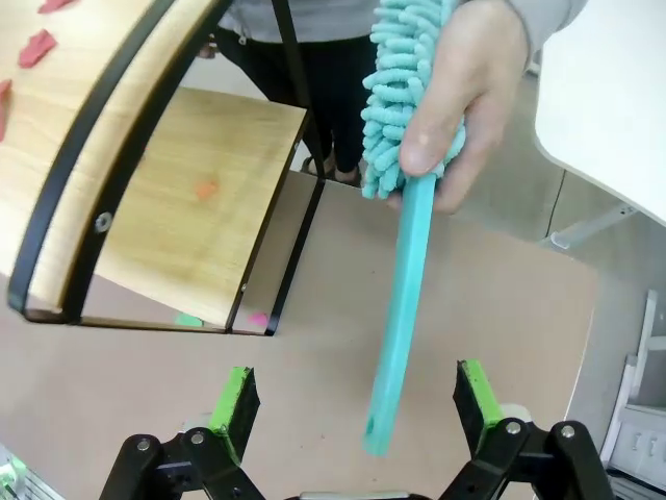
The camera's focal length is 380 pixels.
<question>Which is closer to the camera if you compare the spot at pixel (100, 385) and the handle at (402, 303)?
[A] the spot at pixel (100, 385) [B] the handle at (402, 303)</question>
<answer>[B] the handle at (402, 303)</answer>
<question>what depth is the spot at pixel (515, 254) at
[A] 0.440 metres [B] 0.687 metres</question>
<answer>[A] 0.440 metres</answer>
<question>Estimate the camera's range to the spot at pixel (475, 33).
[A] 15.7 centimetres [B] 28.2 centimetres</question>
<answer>[A] 15.7 centimetres</answer>
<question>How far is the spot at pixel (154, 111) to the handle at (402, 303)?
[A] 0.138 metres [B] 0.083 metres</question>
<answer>[A] 0.138 metres</answer>
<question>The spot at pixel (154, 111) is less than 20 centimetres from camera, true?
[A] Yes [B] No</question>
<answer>[A] Yes</answer>
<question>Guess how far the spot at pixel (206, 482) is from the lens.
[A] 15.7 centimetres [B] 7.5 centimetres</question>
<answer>[B] 7.5 centimetres</answer>
